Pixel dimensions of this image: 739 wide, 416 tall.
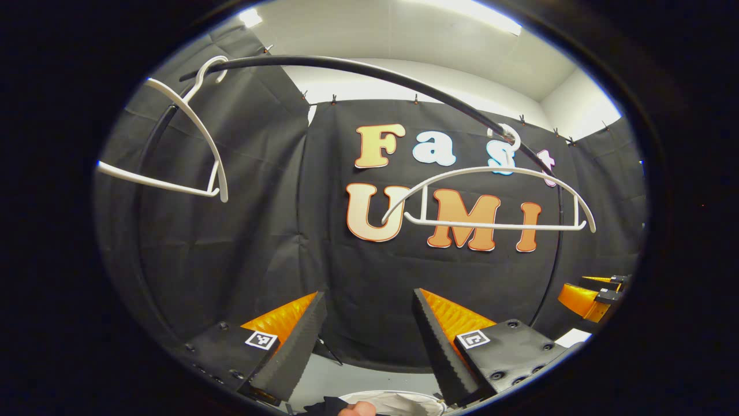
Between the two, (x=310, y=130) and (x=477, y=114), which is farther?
(x=310, y=130)

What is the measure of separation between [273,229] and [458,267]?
3.027 feet

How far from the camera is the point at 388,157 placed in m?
0.87

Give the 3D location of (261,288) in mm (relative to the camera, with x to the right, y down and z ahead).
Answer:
(-509, 421, 698)

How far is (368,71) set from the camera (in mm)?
151

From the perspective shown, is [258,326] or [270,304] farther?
[270,304]

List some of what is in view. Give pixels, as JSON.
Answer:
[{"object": "curved black rail", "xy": [369, 69]}]

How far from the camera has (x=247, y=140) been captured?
1.911ft

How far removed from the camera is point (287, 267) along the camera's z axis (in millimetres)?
853

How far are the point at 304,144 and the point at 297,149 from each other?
0.246 feet

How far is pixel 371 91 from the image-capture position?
106.2 centimetres

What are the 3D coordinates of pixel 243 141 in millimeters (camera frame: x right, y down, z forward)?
(-499, -311, 565)

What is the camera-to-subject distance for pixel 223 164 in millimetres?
487

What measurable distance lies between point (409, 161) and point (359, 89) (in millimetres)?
810

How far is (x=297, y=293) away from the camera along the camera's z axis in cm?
87.5

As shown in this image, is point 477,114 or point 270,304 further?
point 270,304

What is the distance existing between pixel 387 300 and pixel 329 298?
0.34m

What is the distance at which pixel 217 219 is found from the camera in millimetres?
494
